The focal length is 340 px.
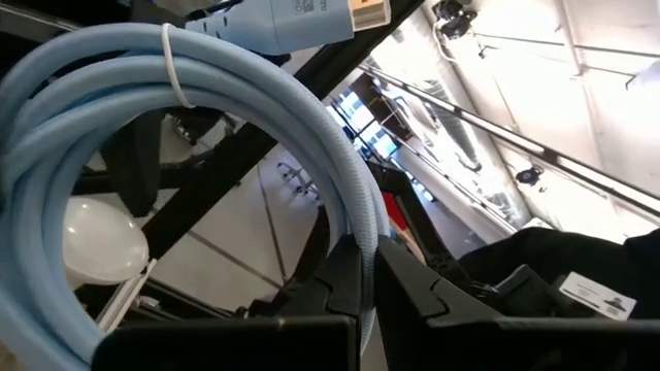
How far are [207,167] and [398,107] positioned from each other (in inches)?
193.71

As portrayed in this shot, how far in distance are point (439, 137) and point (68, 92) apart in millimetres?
5250

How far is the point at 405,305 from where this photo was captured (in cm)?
6.7

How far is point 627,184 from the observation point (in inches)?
140.98

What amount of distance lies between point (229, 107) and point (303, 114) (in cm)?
2.3

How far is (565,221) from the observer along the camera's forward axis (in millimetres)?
4538

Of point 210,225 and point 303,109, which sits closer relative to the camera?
point 303,109

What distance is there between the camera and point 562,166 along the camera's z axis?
4.117 meters

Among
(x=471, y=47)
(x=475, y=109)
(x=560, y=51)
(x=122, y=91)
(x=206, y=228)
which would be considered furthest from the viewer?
(x=475, y=109)

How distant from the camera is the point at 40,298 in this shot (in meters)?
0.105

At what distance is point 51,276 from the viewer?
0.107 m

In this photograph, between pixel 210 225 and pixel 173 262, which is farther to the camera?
pixel 210 225

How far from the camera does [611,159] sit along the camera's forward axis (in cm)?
368.5

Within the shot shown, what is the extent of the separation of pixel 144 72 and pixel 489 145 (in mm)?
5462

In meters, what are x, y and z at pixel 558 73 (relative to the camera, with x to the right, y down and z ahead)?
(2.428, -1.243, 3.554)

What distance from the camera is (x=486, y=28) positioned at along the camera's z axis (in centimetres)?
403.1

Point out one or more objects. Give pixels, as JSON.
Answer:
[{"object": "coiled light-blue cable", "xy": [187, 94]}]

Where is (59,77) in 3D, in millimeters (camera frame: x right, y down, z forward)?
(-80, -33, 97)
